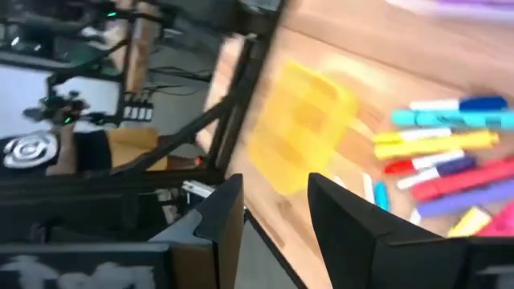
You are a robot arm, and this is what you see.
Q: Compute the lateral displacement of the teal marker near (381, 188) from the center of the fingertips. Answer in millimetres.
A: Probably 157 millimetres right.
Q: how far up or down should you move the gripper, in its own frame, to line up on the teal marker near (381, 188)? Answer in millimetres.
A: The TCP, moving up or down in the end effector's frame to center on the teal marker near (381, 188), needs to go 123 millimetres down.
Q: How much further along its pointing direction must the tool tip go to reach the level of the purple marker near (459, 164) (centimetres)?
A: Roughly 15.6 centimetres.
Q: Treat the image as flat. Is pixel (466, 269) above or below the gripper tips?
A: In the image, pixel (466, 269) is below the gripper tips.
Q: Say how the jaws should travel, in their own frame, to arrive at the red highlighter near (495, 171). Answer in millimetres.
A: It's 222 millimetres right, 59 millimetres down and 130 millimetres forward.
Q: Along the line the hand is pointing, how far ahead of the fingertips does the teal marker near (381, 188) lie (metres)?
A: 0.208 metres along the approach axis.
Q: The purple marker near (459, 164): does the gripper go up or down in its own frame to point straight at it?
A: In the tool frame, the vertical direction toward the purple marker near (459, 164) is down.
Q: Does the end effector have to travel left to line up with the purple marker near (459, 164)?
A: No.
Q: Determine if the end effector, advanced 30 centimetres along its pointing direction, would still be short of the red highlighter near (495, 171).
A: No.
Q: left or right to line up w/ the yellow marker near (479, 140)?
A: Hmm, right.
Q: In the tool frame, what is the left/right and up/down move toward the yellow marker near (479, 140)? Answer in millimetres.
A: The sideways and vertical offset from the gripper's axis to the yellow marker near (479, 140) is 218 millimetres right and 34 millimetres down.
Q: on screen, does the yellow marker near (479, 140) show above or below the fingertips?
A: In the photo, the yellow marker near (479, 140) is above the fingertips.
